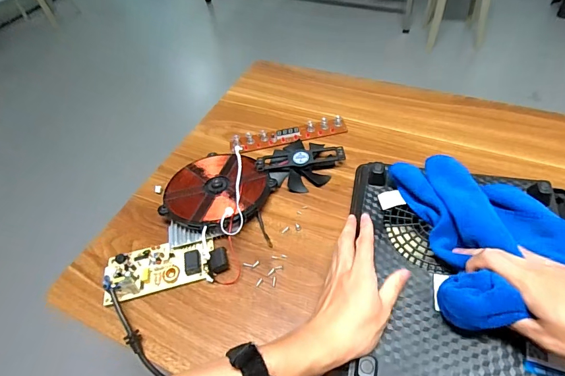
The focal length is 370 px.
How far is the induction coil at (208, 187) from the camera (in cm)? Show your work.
Endpoints: (158, 208), (272, 185)
Real span ≈ 17.8 cm
Apparent span = √((272 − 158)² + (208 − 185)²) = 116 px
Distance from the camera = focal length × real span ÷ apparent span = 370 × 17.8 ÷ 116 = 56.8 cm
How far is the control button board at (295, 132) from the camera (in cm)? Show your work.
Endpoints: (230, 145), (344, 122)
Real span ≈ 20.8 cm
Apparent span = √((344 − 230)² + (145 − 122)²) = 116 px
Distance from the camera = focal length × real span ÷ apparent span = 370 × 20.8 ÷ 116 = 66.3 cm
